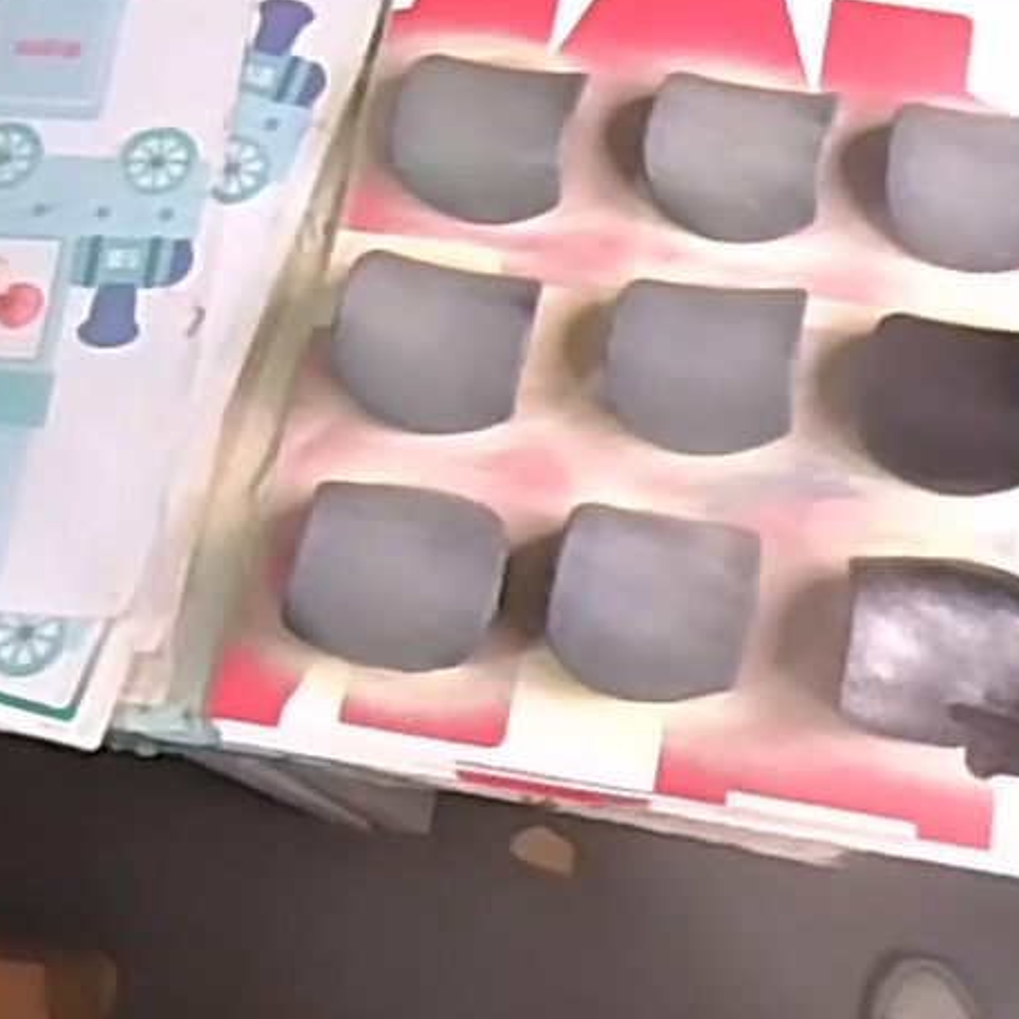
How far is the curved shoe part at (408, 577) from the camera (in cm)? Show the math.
Opposite edges: (285, 577), (505, 577)
True size ≈ 10.2 cm
Apparent size = 505 − 285 = 220 px
Focal length ≈ 1610 px
Distance = focal length × true size ÷ apparent size = 1610 × 10.2 ÷ 220 = 74.6 cm
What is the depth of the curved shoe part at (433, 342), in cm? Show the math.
Opposite edges: (330, 326), (522, 367)
True size ≈ 9.7 cm
Apparent size = √((522 − 330)² + (367 − 326)²) = 196 px
Distance = focal length × true size ÷ apparent size = 1610 × 9.7 ÷ 196 = 79.7 cm
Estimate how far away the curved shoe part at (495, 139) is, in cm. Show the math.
Opposite edges: (384, 139), (563, 139)
True size ≈ 9.2 cm
Apparent size = 563 − 384 = 179 px
Distance = focal length × true size ÷ apparent size = 1610 × 9.2 ÷ 179 = 82.7 cm
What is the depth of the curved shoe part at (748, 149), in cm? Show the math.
Opposite edges: (640, 145), (825, 145)
True size ≈ 9.4 cm
Apparent size = 825 − 640 = 185 px
Distance = focal length × true size ÷ apparent size = 1610 × 9.4 ÷ 185 = 81.8 cm
